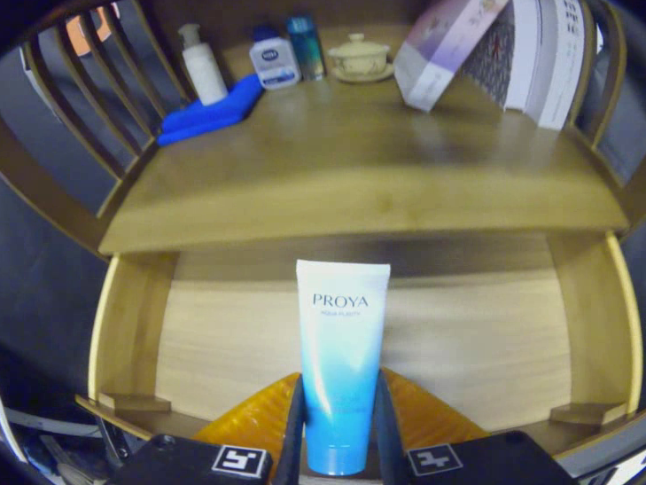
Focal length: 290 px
The depth of the worktop located at [354, 179] is 25.4cm.
The distance between the lens and the white-to-blue cosmetic tube located at [341, 365] is 11.2cm.
Between the point at [462, 209] and the point at [141, 122], the one more in the foreground is the point at [462, 209].
Between the open drawer located at [478, 348] and the point at [275, 107], the lens is nearest to the open drawer located at [478, 348].
As the crow flies, the point at [385, 52] to the worktop located at [354, 179] is 26.8cm.
